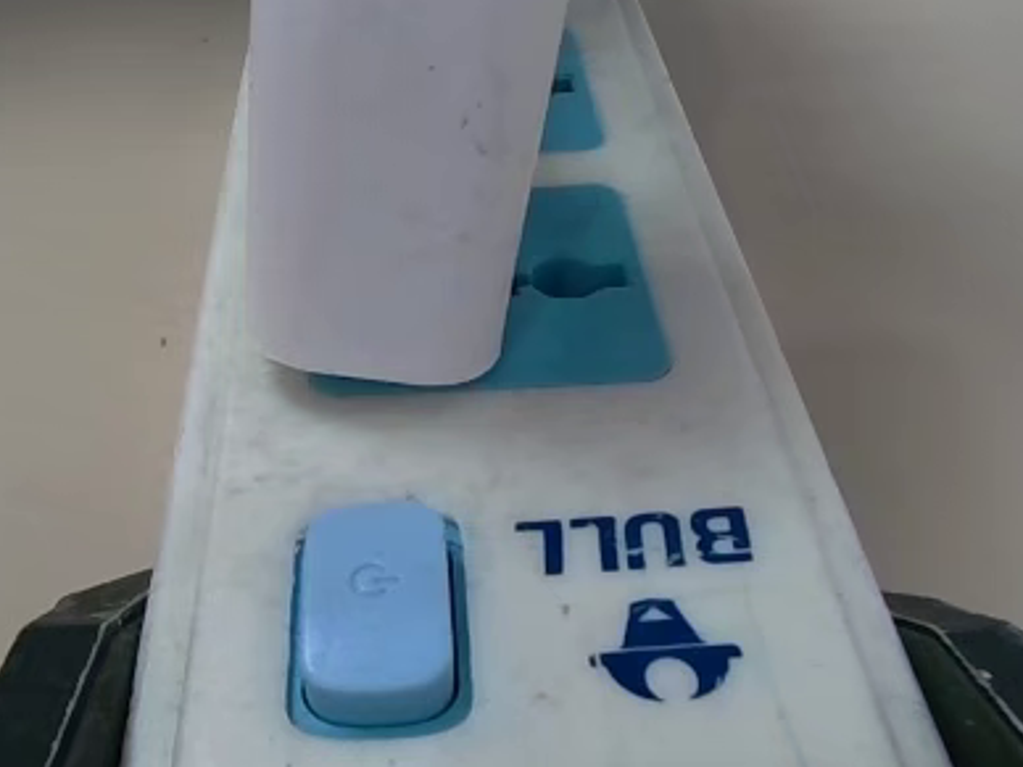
Please work out how wide the blue switch is. Tell me briefly. Answer: That'd be about 1.1 centimetres.
distance from camera to the blue switch? Tell me briefly. Answer: Roughly 7.3 centimetres from the viewpoint.
